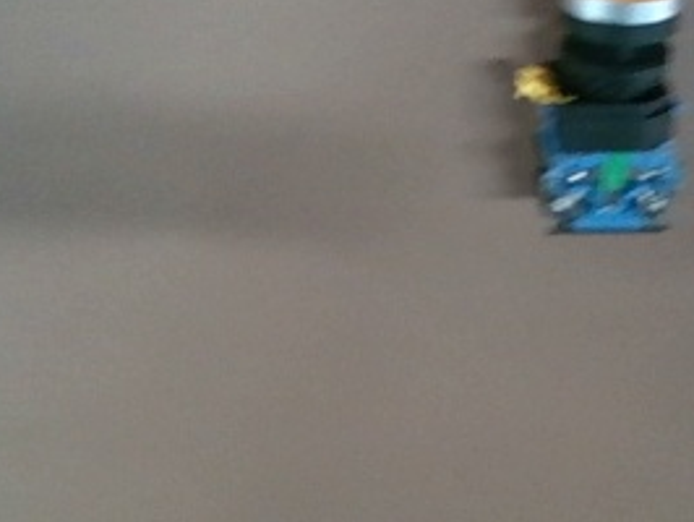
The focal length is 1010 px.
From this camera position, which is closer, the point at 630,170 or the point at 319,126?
the point at 630,170

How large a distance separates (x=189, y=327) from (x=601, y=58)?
0.157m

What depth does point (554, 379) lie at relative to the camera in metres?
0.331

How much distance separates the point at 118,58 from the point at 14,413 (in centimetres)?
13.4

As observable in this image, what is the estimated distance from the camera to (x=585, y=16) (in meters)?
0.238

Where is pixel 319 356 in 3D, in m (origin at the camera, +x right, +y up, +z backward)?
(-0.008, -0.031, -0.331)

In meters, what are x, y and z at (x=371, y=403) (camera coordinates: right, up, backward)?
(0.009, -0.047, -0.340)

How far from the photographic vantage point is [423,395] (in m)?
0.337

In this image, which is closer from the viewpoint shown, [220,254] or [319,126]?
[319,126]

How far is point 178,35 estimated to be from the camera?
0.278 m

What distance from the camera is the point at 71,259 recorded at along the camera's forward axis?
31.7 cm

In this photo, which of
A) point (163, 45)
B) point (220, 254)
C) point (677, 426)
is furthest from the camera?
point (677, 426)

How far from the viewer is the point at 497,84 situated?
28.0cm

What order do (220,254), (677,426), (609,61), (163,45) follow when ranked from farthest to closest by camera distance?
1. (677,426)
2. (220,254)
3. (163,45)
4. (609,61)

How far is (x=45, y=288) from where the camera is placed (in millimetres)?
323

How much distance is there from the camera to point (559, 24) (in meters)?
0.270

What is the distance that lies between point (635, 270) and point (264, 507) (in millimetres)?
157

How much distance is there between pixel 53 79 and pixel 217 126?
0.046 meters

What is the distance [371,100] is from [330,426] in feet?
0.390

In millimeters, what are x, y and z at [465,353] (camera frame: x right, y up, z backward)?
(39, -30, -327)

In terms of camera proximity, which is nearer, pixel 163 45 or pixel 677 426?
pixel 163 45

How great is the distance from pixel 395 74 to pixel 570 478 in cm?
16.2

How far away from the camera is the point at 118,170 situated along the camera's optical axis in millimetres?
301
